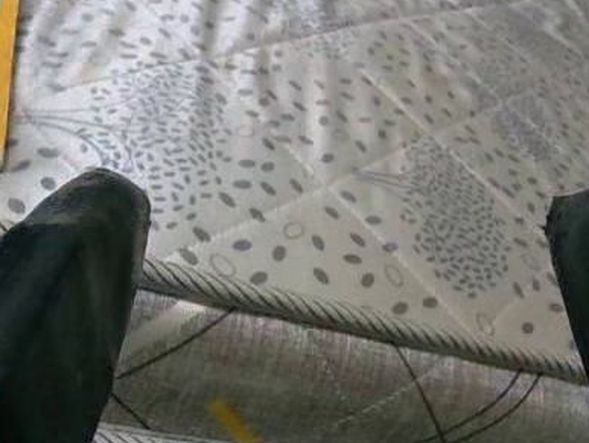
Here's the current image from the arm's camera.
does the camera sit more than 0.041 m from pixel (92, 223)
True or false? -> True
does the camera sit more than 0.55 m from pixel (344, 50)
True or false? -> False
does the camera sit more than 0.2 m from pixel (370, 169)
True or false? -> True
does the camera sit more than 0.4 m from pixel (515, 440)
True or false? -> False
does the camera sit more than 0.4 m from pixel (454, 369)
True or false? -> False
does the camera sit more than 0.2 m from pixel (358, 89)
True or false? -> True
